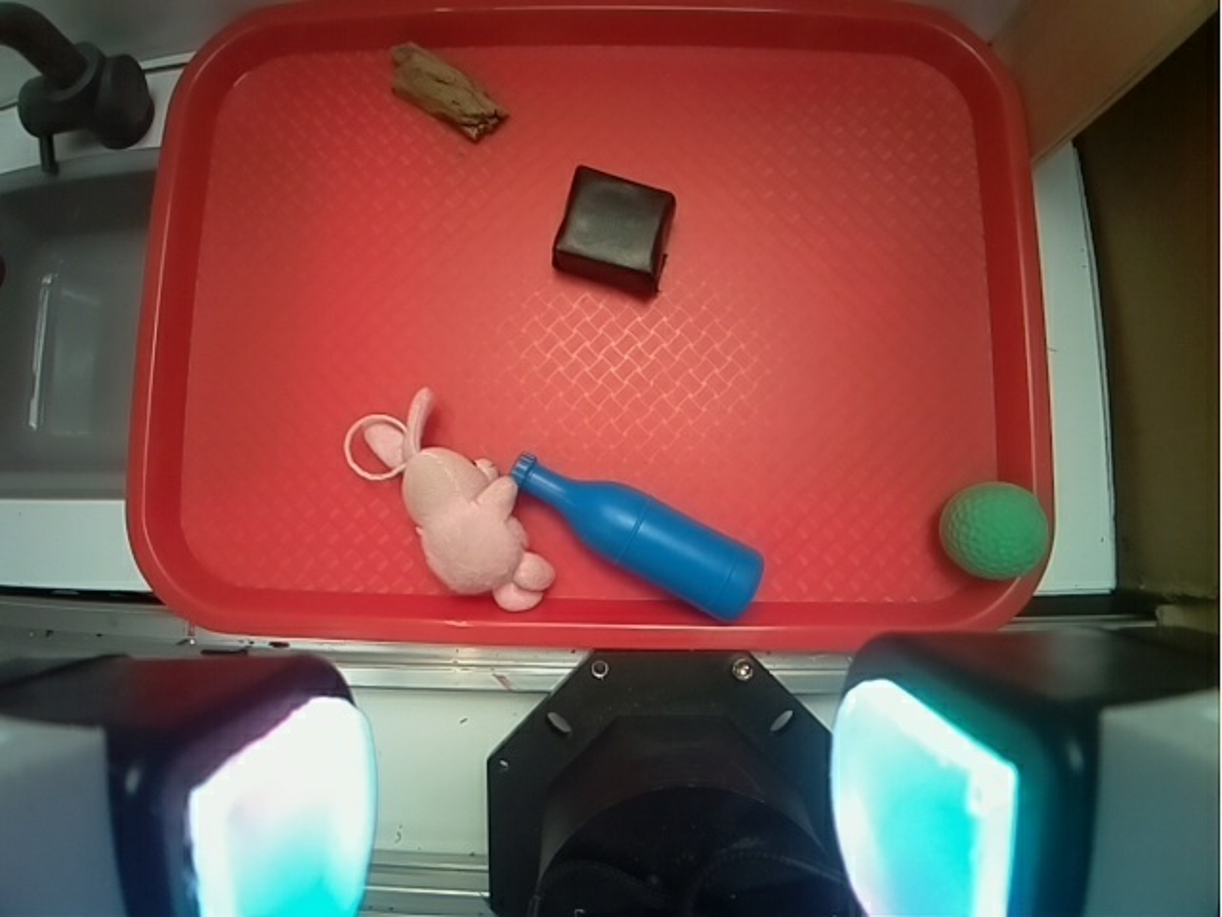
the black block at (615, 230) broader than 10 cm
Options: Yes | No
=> No
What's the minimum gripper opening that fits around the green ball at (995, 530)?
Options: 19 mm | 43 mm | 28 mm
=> 43 mm
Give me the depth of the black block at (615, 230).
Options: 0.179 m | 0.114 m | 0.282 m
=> 0.282 m
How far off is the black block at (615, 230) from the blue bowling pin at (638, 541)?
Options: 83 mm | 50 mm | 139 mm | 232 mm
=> 139 mm
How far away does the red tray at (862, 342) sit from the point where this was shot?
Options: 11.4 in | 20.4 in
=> 11.4 in
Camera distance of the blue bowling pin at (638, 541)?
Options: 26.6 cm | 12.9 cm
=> 26.6 cm
